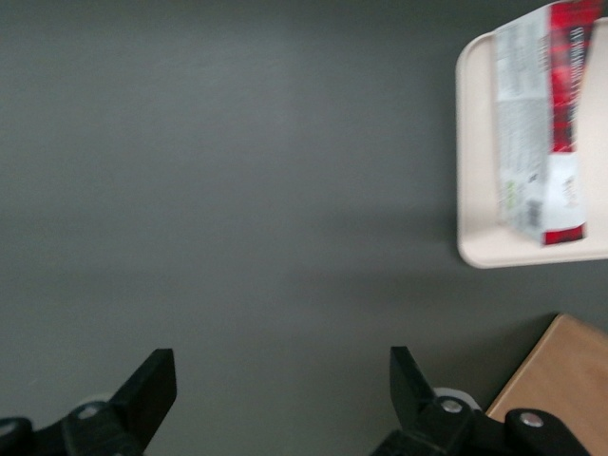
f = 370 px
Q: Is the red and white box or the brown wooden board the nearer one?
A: the red and white box
